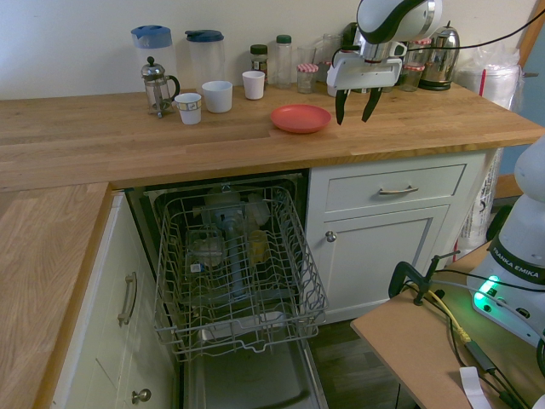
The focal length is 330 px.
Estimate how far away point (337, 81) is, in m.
0.78
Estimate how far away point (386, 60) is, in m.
0.79
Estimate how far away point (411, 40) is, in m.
0.68
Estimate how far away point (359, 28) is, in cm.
64.0
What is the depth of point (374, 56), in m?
0.75
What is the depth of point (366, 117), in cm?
90.1
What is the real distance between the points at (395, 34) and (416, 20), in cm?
4.8
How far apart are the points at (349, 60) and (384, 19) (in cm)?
16.5
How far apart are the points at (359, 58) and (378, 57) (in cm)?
4.2
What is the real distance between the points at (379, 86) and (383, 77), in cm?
2.4
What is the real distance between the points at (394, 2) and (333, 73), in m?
0.22
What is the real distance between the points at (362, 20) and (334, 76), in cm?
15.7
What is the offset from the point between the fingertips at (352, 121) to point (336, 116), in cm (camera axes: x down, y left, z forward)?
-0.8, 4.7, -2.4
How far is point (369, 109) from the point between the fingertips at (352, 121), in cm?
5.3
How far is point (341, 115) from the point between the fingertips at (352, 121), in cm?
5.8
